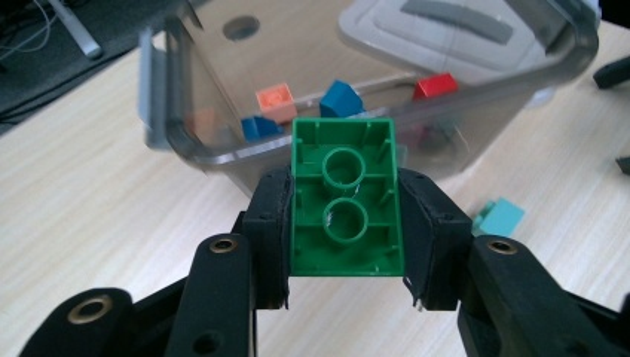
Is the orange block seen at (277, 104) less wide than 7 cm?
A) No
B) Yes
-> B
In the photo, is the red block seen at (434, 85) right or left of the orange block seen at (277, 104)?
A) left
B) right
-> B
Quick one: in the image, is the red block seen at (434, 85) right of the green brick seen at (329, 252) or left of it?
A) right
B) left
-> A
